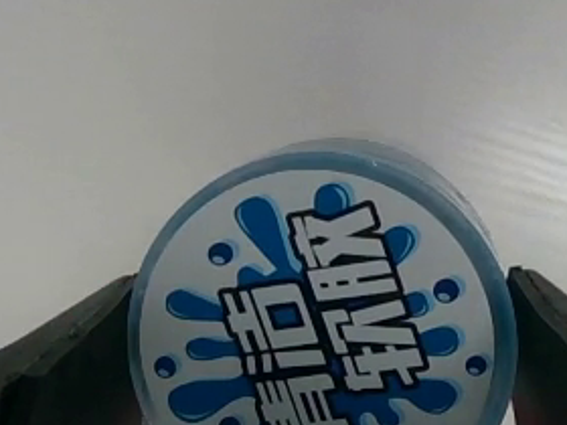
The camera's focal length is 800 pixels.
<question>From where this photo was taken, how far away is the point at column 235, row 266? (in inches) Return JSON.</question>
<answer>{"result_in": 4.8}</answer>
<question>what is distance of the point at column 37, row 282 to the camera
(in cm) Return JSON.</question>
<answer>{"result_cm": 33.6}</answer>
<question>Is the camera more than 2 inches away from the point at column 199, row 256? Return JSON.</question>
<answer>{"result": true}</answer>
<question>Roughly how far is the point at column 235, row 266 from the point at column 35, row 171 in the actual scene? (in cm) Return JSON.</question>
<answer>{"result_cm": 24.1}</answer>
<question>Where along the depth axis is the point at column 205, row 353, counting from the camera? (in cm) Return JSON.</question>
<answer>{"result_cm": 12.6}</answer>
